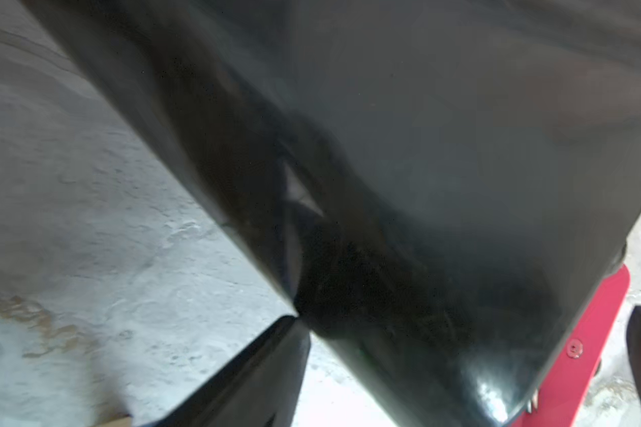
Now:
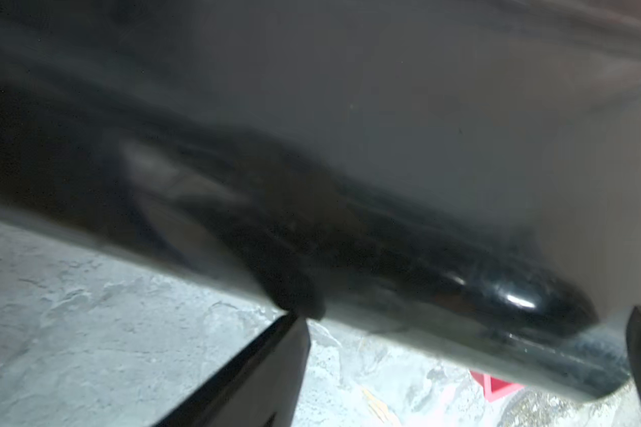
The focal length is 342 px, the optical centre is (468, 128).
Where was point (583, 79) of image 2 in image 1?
out of view
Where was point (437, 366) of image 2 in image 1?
hidden
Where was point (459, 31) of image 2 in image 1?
[554, 46]
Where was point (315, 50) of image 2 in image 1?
[457, 51]
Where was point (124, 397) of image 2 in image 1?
[217, 317]
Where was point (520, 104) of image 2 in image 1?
[595, 111]
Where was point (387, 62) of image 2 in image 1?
[502, 66]
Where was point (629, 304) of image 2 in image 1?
moved
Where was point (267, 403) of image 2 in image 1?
on the gripper
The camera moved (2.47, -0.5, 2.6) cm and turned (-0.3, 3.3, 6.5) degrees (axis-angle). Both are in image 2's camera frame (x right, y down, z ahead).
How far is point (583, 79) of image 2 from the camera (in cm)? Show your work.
Match in image 1: out of view, so can't triangulate
Estimated depth: about 13.2 cm
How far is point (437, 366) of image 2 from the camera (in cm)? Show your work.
Match in image 1: hidden, so can't triangulate
Estimated depth: about 25.7 cm
